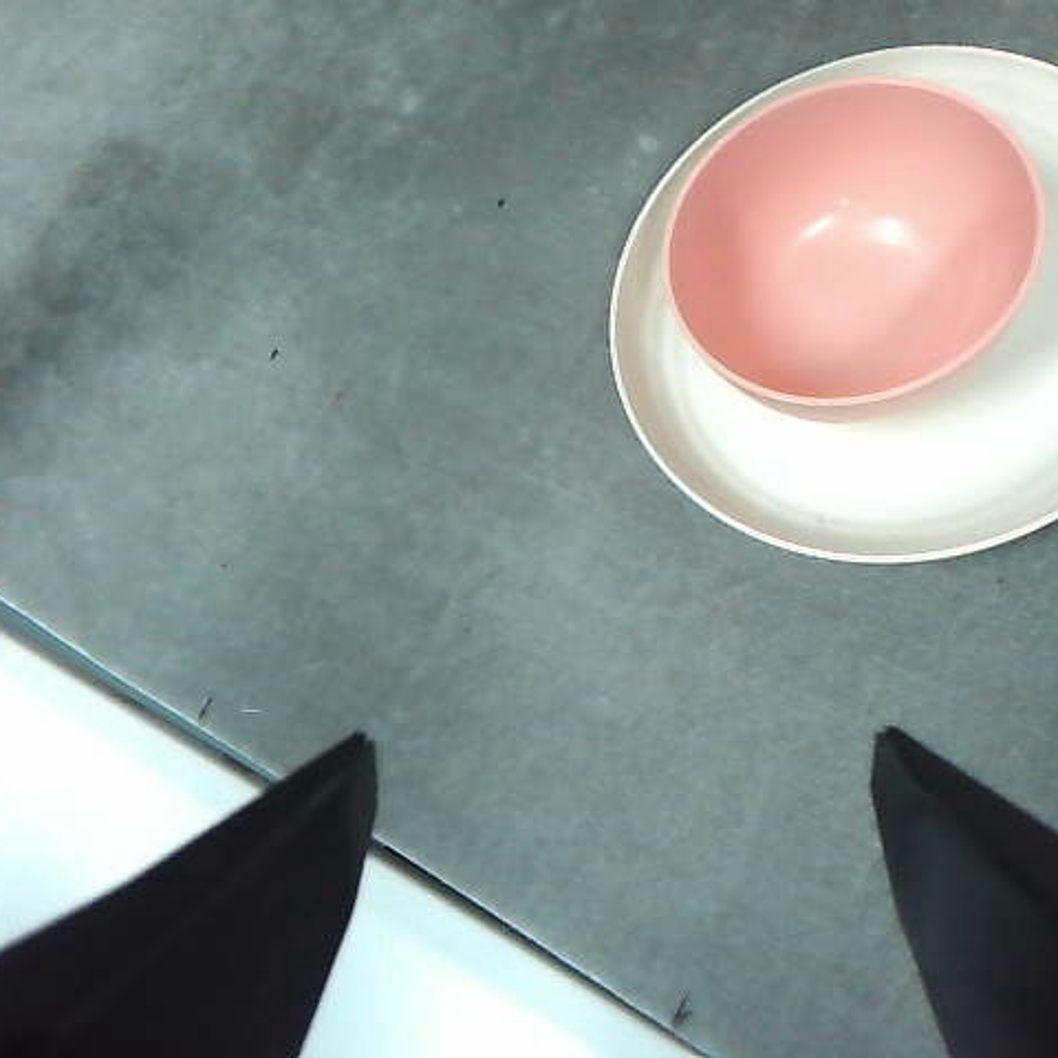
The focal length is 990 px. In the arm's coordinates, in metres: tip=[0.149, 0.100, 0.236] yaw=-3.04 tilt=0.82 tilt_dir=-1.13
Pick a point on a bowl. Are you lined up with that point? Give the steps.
Bowl: pixel (856, 232)
Spot straight below the gripper: (850, 871)
Offset right in the image: about 0.021 m
Offset up in the image: about 0.238 m
Image right, in the arm's axes = (cos(yaw), sin(yaw)) = (cos(-3.04), sin(-3.04)) = (-0.995, -0.101)
Image up, in the arm's axes = (-sin(yaw), cos(yaw)) = (0.101, -0.995)
Move = offset right * image right + offset up * image up = 0.021 * (-0.995, -0.101) + 0.238 * (0.101, -0.995) = (0.003, -0.239) m
Goal = tip + move = (0.149, 0.100) + (0.003, -0.239) = (0.152, -0.139) m
Distance to move = sqrt(0.003^2 + (-0.239)^2) = 0.239 m
Lined up (within 0.02 m)? 0.239 >= 0.02, so no
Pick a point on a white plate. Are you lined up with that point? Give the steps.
White plate: pixel (953, 468)
Spot straight below the gripper: (850, 871)
Offset right in the image: about 0.046 m
Offset up in the image: about 0.134 m
Image right, in the arm's axes = (cos(yaw), sin(yaw)) = (cos(-3.04), sin(-3.04)) = (-0.995, -0.101)
Image up, in the arm's axes = (-sin(yaw), cos(yaw)) = (0.101, -0.995)
Move = offset right * image right + offset up * image up = 0.046 * (-0.995, -0.101) + 0.134 * (0.101, -0.995) = (-0.032, -0.138) m
Goal = tip + move = (0.149, 0.100) + (-0.032, -0.138) = (0.117, -0.038) m
Distance to move = sqrt((-0.032)^2 + (-0.138)^2) = 0.142 m
Lined up (within 0.02 m)? 0.142 >= 0.02, so no
